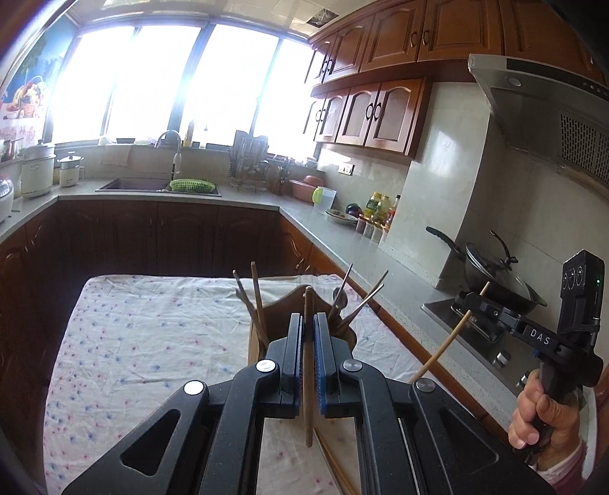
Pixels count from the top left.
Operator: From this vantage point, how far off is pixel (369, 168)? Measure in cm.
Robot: 150.6
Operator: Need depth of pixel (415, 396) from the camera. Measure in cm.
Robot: 6.1
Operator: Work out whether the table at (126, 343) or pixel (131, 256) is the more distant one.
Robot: pixel (131, 256)
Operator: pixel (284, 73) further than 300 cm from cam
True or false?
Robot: false
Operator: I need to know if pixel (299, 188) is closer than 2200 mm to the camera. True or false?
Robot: true
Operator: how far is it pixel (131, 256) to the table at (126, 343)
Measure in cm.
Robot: 104.7
